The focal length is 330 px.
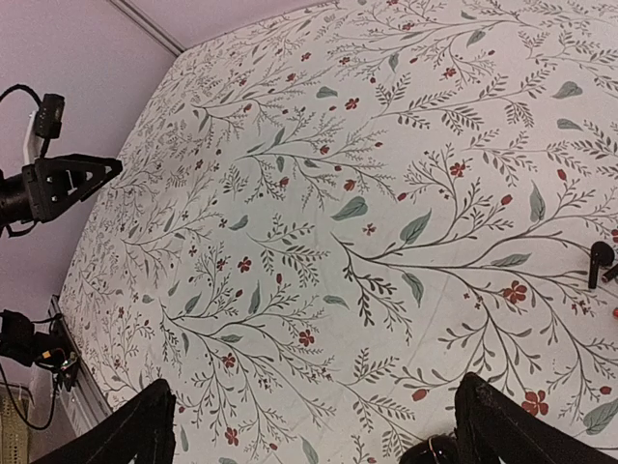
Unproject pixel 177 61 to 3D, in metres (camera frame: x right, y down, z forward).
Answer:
(-0.341, -0.431, 0.721)

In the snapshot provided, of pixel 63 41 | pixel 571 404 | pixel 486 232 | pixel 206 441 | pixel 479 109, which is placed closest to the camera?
pixel 571 404

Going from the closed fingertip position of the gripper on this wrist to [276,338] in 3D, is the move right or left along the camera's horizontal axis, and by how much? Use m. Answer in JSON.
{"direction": "left", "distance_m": 0.030}

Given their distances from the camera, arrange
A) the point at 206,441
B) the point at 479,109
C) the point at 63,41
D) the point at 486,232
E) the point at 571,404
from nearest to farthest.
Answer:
the point at 571,404 < the point at 486,232 < the point at 479,109 < the point at 206,441 < the point at 63,41

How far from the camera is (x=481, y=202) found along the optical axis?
8.74 inches

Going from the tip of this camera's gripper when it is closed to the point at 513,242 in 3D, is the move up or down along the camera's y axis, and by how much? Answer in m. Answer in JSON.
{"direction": "up", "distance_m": 0.044}

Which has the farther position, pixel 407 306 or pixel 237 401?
pixel 237 401

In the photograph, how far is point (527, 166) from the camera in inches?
8.26

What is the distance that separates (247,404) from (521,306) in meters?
0.235

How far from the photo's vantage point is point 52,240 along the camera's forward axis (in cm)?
62.8

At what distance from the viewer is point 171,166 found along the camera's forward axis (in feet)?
1.610

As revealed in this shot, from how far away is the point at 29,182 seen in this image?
259 mm

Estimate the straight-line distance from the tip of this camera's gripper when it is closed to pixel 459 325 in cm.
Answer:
14.6

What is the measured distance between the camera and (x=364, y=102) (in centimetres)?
32.0

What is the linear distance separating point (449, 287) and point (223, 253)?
23.3cm

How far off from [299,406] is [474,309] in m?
0.152

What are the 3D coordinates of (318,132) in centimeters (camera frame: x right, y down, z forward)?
(0.8, -10.3, 33.9)

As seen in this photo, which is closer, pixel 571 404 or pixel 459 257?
pixel 571 404

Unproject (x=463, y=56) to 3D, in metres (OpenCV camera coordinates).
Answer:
(0.154, -0.174, 0.276)

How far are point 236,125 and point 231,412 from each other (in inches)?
13.92

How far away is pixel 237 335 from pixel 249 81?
365mm

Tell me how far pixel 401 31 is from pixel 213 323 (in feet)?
1.283

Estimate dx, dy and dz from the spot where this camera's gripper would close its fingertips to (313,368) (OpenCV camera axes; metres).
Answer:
(0.001, 0.057, 0.151)

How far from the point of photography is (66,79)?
22.73 inches

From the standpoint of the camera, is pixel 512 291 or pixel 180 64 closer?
pixel 512 291

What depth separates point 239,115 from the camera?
17.20 inches

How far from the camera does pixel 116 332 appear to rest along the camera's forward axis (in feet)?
1.368
